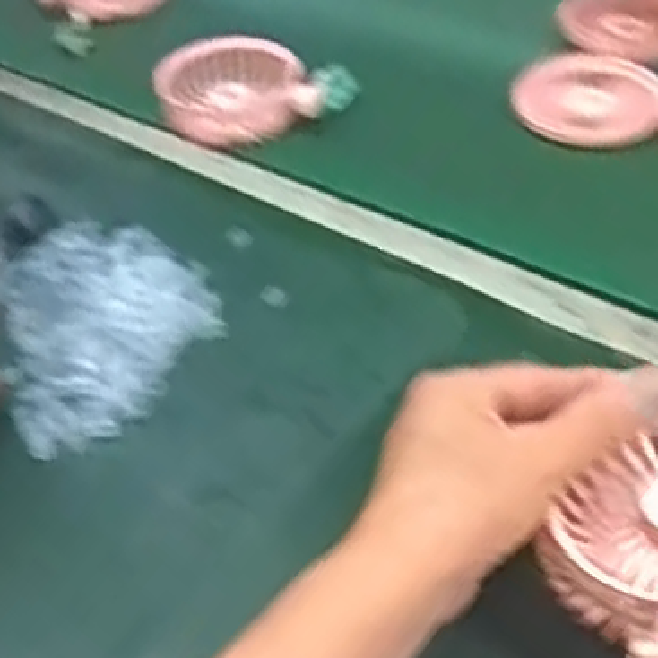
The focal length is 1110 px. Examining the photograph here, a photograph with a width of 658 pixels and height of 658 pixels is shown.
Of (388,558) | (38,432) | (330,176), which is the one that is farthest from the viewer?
(330,176)

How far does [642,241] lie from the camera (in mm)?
705

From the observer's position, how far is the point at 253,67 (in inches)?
29.52

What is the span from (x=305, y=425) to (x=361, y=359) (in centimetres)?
5.0

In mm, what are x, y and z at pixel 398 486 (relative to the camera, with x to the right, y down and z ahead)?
(23, 54, 380)

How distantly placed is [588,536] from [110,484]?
22.1cm

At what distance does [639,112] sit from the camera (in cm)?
72.6

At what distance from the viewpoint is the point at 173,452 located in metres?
0.53

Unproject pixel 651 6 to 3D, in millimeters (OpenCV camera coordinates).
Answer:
(221, -222, 824)

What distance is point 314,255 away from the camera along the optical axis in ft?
2.07

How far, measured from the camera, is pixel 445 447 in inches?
15.26

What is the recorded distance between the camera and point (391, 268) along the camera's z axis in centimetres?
62.6

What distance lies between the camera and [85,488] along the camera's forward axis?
516mm

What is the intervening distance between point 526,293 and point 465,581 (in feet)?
0.89

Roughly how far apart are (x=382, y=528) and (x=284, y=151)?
0.41m

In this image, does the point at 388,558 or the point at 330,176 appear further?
the point at 330,176

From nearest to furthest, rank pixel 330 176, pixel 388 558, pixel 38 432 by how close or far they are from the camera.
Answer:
pixel 388 558 → pixel 38 432 → pixel 330 176

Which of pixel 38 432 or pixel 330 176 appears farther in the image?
pixel 330 176

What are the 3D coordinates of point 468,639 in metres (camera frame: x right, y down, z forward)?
(0.054, 0.122, 0.437)

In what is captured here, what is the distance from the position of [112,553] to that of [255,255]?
0.666ft

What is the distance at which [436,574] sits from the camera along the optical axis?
36.0 centimetres

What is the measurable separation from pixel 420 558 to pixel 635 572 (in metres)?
0.09
